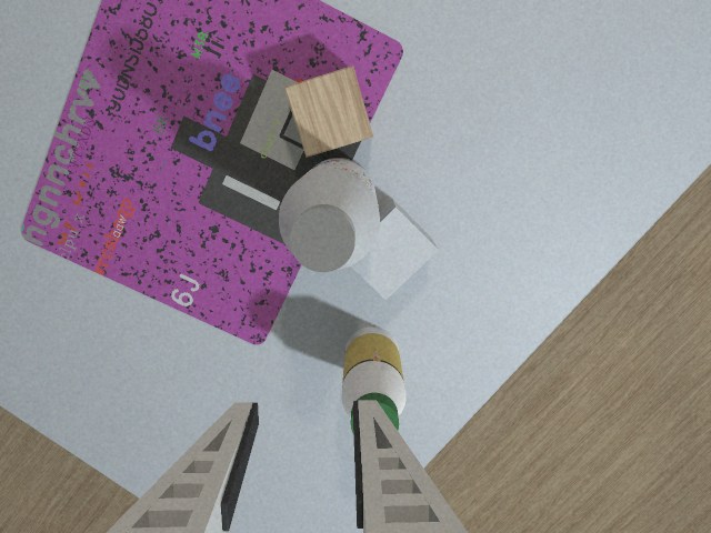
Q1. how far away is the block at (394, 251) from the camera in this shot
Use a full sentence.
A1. The distance between the camera and the block at (394, 251) comes out to 39.9 centimetres.

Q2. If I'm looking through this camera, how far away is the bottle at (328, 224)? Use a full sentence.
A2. The image puts the bottle at (328, 224) at a depth of 26.1 centimetres.

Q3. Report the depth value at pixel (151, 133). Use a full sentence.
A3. Pixel (151, 133) appears at a camera distance of 42.7 centimetres.

